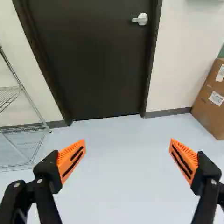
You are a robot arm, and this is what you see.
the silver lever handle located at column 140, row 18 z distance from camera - 86.7 cm
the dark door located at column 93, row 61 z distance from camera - 106.3 cm
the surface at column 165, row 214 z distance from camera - 64.1 cm
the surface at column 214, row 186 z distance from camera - 8.5 cm
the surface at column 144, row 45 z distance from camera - 99.0 cm
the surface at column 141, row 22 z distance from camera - 88.7 cm
